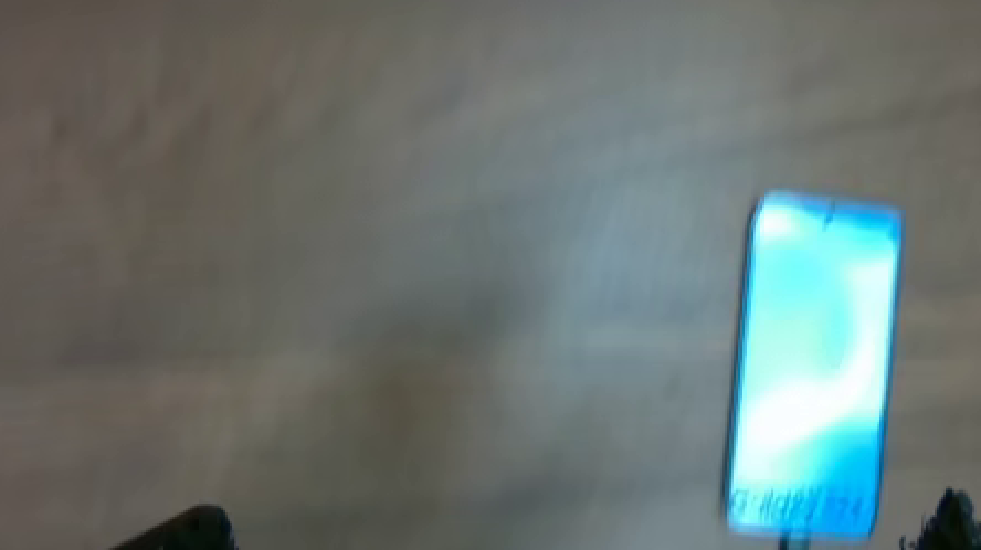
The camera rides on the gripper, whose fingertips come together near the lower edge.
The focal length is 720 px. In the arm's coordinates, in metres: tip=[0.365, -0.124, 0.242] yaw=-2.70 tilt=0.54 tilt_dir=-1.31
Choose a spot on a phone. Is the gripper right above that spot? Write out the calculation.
Phone: pixel (825, 241)
Spot straight below the gripper: (531, 405)
Gap right in the picture ≈ 0.142 m
Gap up in the picture ≈ 0.080 m
Picture right, in the arm's axes = (cos(yaw), sin(yaw)) = (cos(-2.70), sin(-2.70)) = (-0.904, -0.427)
Picture up, in the arm's axes = (-sin(yaw), cos(yaw)) = (0.427, -0.904)
Move = gap right × picture right + gap up × picture up = 0.142 × (-0.904, -0.427) + 0.080 × (0.427, -0.904) = (-0.094, -0.133) m
Goal = tip + move = (0.365, -0.124) + (-0.094, -0.133) = (0.271, -0.257) m
Distance to move = √((-0.094)² + (-0.133)²) = 0.163 m
Lined up (within 0.02 m)? 0.163 ≥ 0.02, so no
